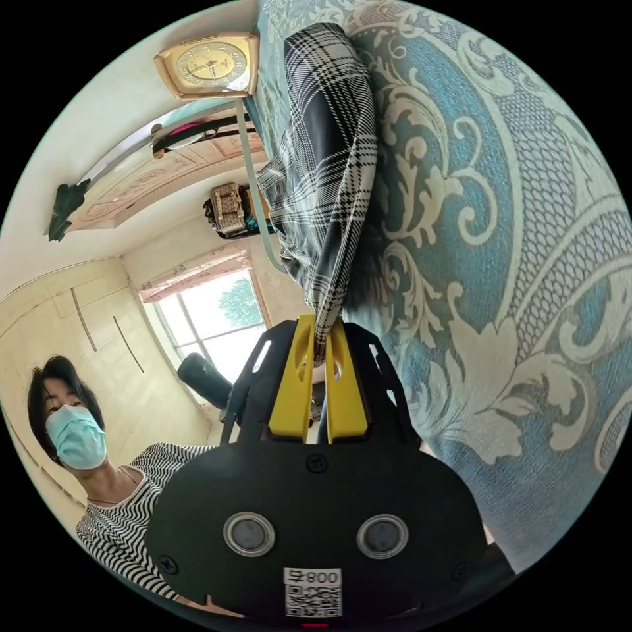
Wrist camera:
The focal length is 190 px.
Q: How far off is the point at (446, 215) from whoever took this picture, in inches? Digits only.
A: 2.6
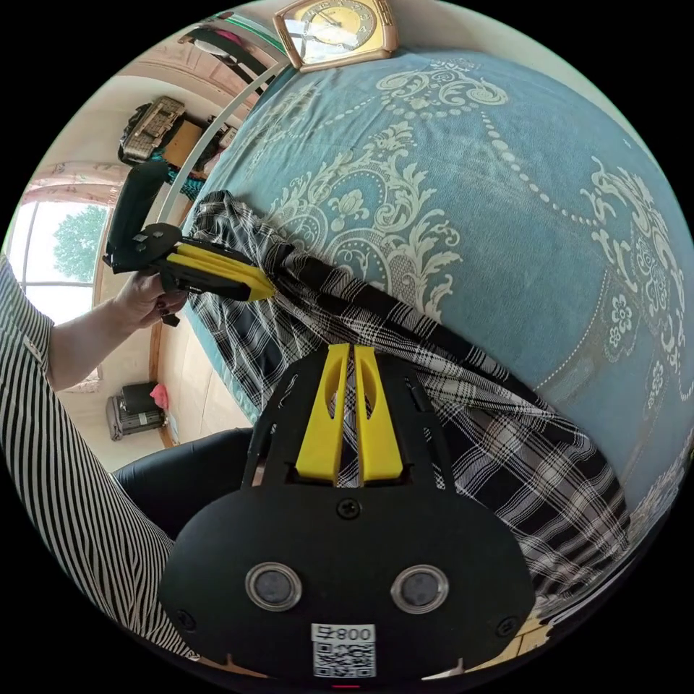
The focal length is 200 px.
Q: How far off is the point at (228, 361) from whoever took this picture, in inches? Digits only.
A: 11.7
